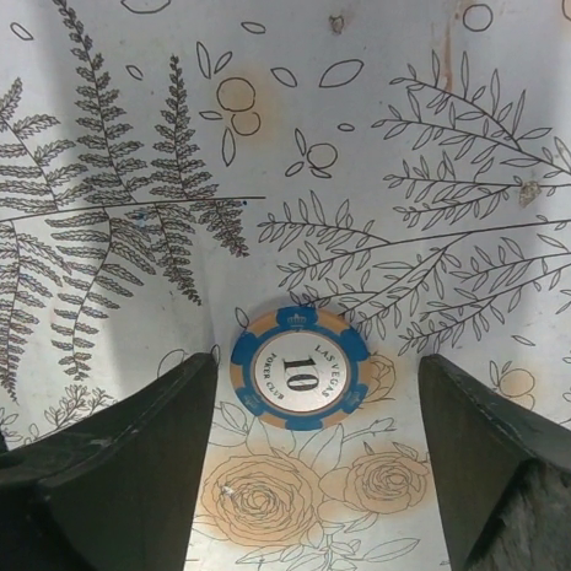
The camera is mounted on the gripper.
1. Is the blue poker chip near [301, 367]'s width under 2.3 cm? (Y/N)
N.
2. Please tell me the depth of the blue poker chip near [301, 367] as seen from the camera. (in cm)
The camera is 14.9 cm from the blue poker chip near [301, 367].
